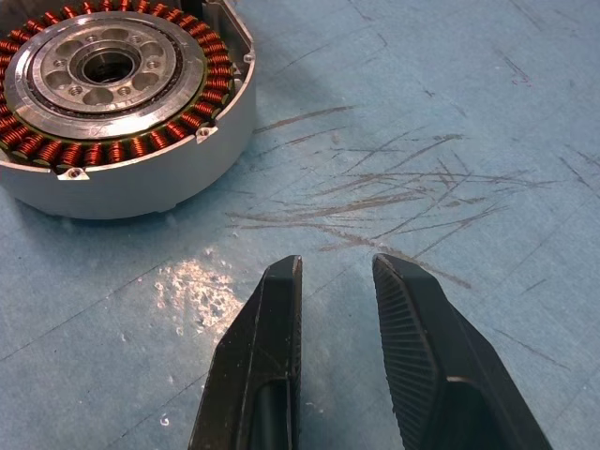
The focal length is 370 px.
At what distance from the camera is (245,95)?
0.114 metres

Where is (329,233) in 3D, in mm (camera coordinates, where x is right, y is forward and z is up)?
(13, 131, -3)

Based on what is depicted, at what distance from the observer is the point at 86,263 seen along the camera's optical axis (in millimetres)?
119

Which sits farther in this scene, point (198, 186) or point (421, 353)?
point (198, 186)

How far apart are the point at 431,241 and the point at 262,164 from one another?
6.9 centimetres

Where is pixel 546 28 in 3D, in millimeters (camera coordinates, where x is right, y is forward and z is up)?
(136, 197, 107)

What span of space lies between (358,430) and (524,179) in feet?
0.384

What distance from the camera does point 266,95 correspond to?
159mm

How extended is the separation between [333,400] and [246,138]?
0.089 m

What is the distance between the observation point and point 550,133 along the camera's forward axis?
16.2 cm

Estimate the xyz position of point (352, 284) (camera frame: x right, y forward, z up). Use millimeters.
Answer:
(20, 123, -19)

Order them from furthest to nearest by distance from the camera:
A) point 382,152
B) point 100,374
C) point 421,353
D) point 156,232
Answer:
point 382,152, point 156,232, point 100,374, point 421,353

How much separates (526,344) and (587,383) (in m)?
0.020

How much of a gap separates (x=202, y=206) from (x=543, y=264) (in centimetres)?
12.5

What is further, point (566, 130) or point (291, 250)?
point (566, 130)

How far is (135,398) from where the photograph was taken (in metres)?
0.104

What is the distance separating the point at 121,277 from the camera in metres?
0.118

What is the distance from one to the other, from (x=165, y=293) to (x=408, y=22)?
17.8 cm

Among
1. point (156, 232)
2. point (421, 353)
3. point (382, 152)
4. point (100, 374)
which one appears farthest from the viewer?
point (382, 152)

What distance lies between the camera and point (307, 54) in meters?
0.173

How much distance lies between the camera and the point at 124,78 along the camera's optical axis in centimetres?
11.9

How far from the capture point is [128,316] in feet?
0.370

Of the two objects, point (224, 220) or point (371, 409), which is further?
point (224, 220)
